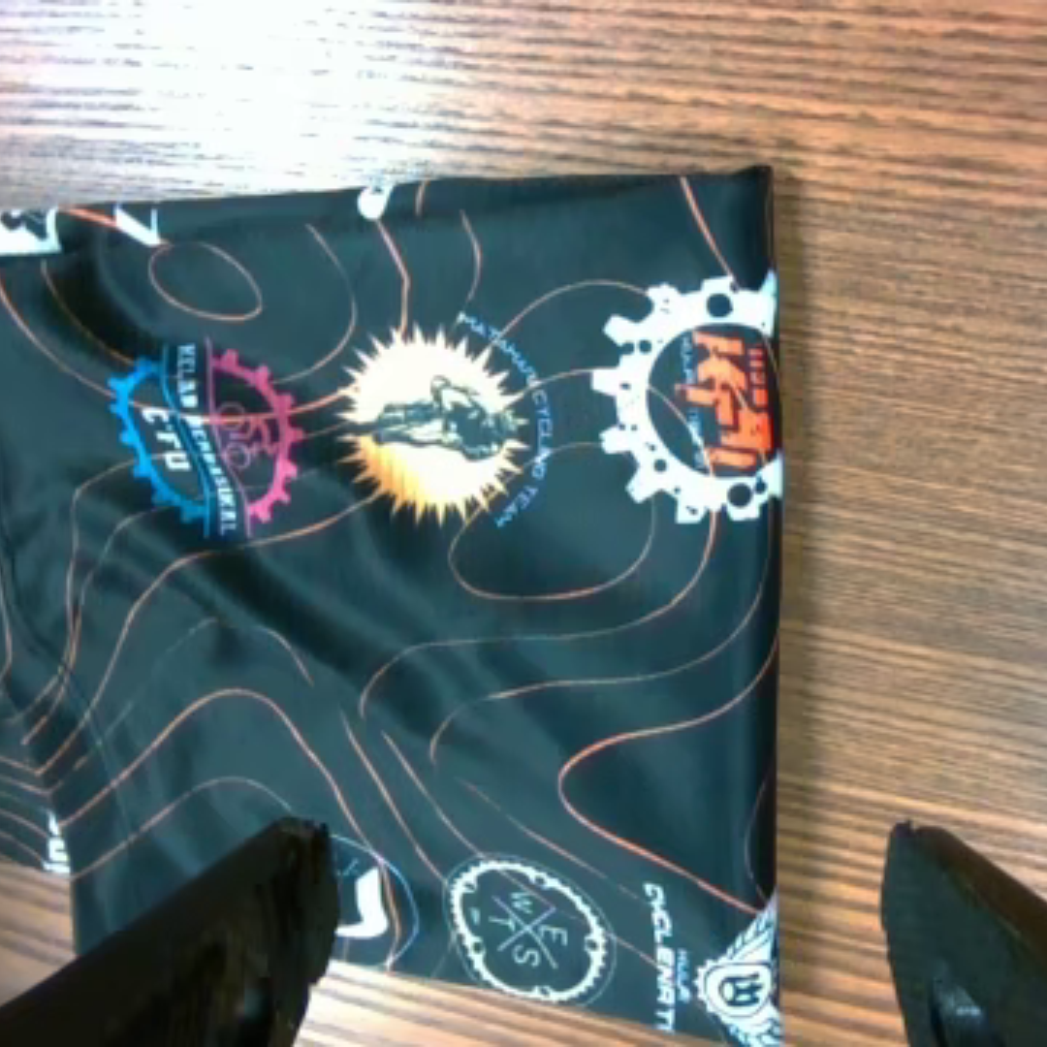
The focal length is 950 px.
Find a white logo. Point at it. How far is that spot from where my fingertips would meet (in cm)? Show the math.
Where the fingertips would meet: pixel (605, 867), depth ~ 9.5 cm
White logo: pixel (737, 978), depth ~ 20.6 cm
Ahead = object depth - fingertip depth = 20.6 - 9.5 = 11.1 cm
Right of the fingertips ~ 2.9 cm
Down from the fingertips ~ 6.6 cm
Distance = sqrt(ahead**2 + right**2 + down**2) = sqrt(11.1**2 + 2.9**2 + 6.6**2) = 13.2 cm
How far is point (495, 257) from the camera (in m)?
0.178
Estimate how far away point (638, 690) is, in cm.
19.5
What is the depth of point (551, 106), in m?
0.172
